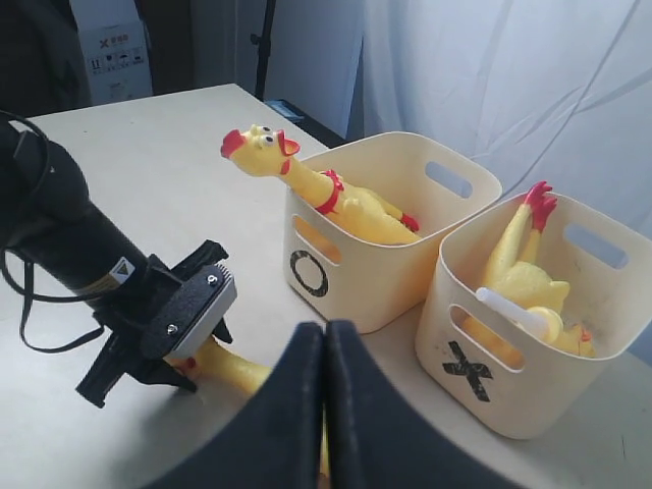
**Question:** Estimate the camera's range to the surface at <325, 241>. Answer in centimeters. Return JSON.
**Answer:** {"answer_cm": 52.4}

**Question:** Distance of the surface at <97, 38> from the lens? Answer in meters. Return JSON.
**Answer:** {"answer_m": 1.530}

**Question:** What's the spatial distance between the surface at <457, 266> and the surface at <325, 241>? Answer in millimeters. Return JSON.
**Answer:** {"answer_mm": 149}

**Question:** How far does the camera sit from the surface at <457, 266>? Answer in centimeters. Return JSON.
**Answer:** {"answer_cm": 54.8}

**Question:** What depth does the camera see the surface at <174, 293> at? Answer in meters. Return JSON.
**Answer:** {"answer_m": 0.382}

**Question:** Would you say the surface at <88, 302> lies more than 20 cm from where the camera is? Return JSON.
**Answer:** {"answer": true}

